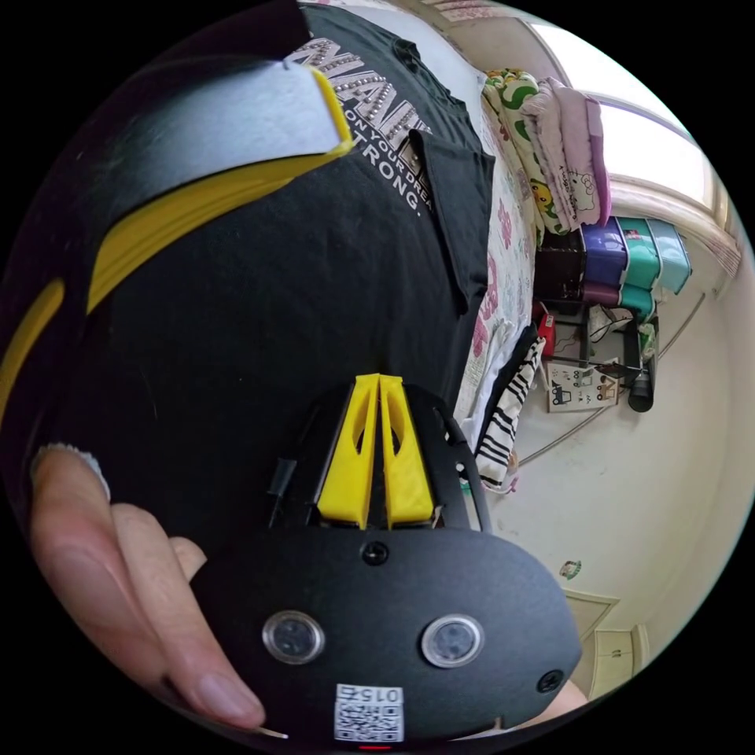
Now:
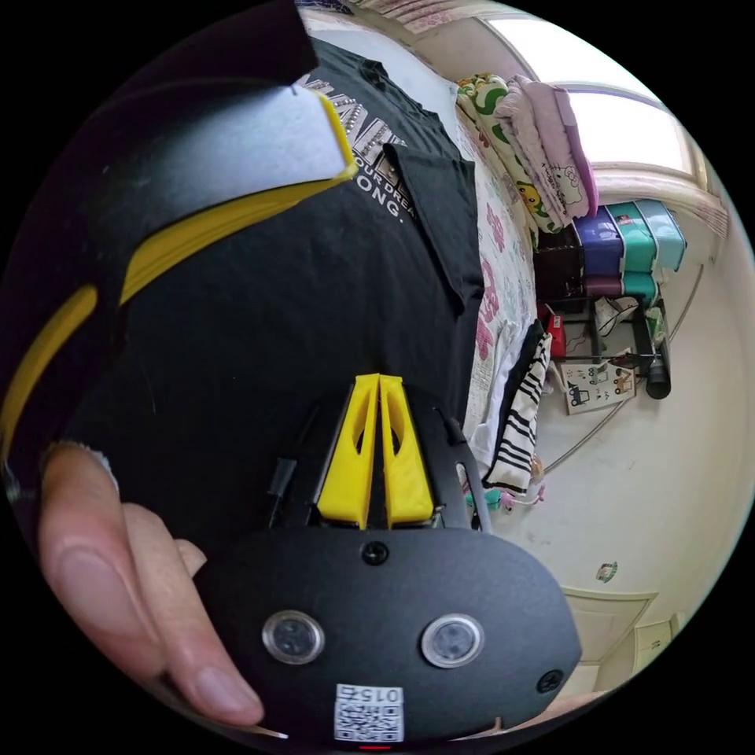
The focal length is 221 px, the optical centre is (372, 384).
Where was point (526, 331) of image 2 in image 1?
[521, 332]
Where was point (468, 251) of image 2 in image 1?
[477, 248]
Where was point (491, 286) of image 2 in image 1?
[494, 284]
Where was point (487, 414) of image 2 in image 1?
[473, 409]
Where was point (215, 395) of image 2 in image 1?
[220, 397]
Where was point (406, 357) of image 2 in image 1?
[408, 356]
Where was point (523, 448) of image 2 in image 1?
[503, 444]
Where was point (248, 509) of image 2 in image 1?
[249, 504]
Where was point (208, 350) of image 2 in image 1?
[213, 350]
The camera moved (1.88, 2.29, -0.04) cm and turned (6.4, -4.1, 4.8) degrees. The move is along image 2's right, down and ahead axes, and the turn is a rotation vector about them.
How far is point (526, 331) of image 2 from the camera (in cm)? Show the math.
Same point in image 1: (521, 332)
Lens distortion: too large to triangulate
Depth by eye ≈ 51.6 cm
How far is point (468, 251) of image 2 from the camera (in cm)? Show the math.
Same point in image 1: (477, 248)
Lens distortion: too large to triangulate
Depth by eye ≈ 35.5 cm
